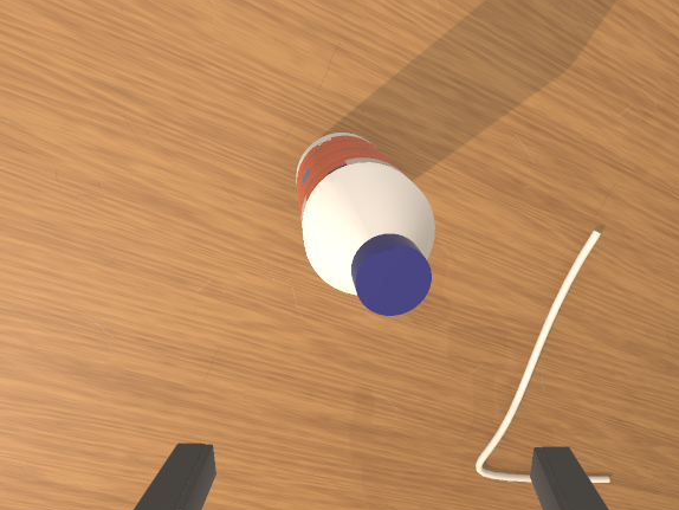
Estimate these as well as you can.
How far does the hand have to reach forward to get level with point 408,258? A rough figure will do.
6cm

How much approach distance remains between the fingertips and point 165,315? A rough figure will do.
21cm

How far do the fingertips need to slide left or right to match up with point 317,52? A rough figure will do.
4cm to the left

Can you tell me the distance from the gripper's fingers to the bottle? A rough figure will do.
10cm

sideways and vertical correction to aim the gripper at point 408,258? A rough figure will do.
1cm to the right, then 4cm up

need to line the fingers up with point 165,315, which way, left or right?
left

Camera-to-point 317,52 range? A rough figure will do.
32cm

